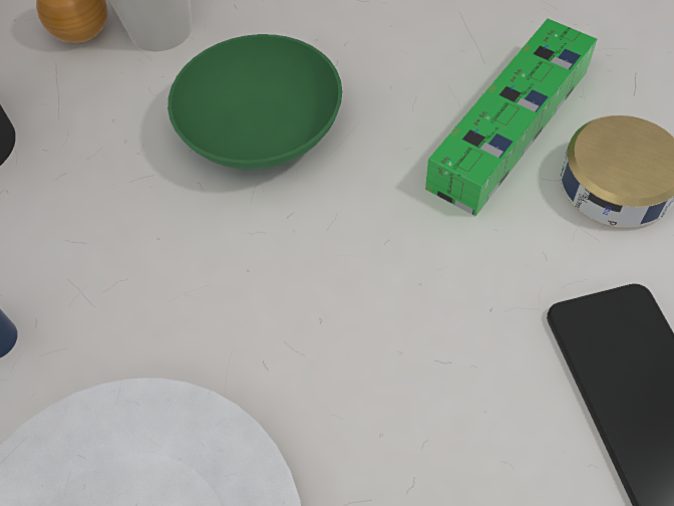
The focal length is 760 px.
**From where this photo was taken, how far away is the bowl near x=255, y=100?
a) 48 inches
b) 90 inches
c) 13 inches
d) 25 inches**
d) 25 inches

**I'd like the distance from the camera to the spot at pixel x=652, y=397.
a) 41 inches
b) 90 inches
c) 196 inches
d) 19 inches**
d) 19 inches

**Does the spot at pixel x=441, y=18 or the can near x=623, y=171 sit farther from the camera?
a) the spot at pixel x=441, y=18
b) the can near x=623, y=171**
a) the spot at pixel x=441, y=18

**Give an estimate of the distance between the bowl near x=255, y=100 and the can near x=623, y=171.
a) 7 inches
b) 18 inches
c) 12 inches**
c) 12 inches

**The spot at pixel x=517, y=42 — depth?
a) 53 inches
b) 211 inches
c) 26 inches
d) 105 inches**
c) 26 inches

**The spot at pixel x=135, y=13 is how far from the camera?
a) 83 inches
b) 46 inches
c) 25 inches**
c) 25 inches

**Given the spot at pixel x=622, y=127 and the spot at pixel x=640, y=57, return the one closer to the camera.
a) the spot at pixel x=622, y=127
b) the spot at pixel x=640, y=57**
a) the spot at pixel x=622, y=127

**Quick one: depth of the spot at pixel x=669, y=47?
a) 10 inches
b) 16 inches
c) 26 inches**
c) 26 inches

